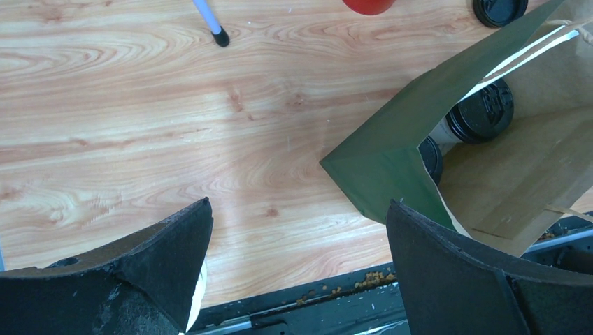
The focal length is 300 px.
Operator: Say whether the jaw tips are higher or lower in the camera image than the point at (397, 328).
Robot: higher
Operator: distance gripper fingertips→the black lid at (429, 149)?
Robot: 248 millimeters
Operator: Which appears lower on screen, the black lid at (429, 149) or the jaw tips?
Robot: the jaw tips
